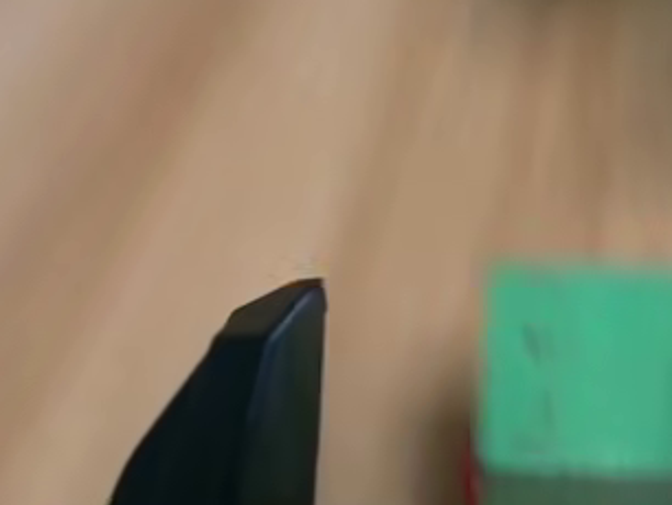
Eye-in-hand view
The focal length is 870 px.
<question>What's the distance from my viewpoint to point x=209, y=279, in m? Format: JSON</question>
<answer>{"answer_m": 0.257}</answer>
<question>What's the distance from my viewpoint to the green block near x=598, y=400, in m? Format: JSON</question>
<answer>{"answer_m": 0.154}</answer>
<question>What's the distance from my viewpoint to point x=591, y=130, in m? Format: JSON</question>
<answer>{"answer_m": 0.269}</answer>
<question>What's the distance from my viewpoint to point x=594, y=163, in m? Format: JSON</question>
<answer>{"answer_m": 0.263}</answer>
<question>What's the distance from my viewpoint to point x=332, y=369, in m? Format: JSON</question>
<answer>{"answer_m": 0.237}</answer>
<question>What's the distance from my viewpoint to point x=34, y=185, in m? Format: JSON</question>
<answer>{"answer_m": 0.284}</answer>
